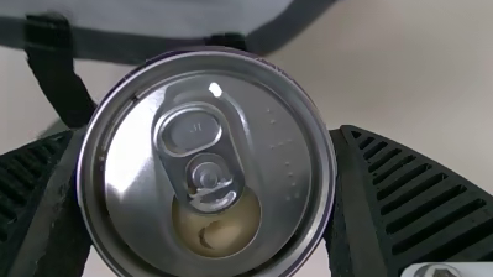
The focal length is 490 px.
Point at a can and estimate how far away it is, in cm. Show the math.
Pixel: (208, 160)
Opposite edges: (77, 178), (335, 178)
Apparent size = 335 − 77 = 258 px
True size ≈ 5.3 cm
Distance = focal length × true size / apparent size = 490 × 5.3 / 258 = 10.1 cm
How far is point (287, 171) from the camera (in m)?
0.103
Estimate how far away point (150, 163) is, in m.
0.100
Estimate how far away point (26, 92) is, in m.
0.464
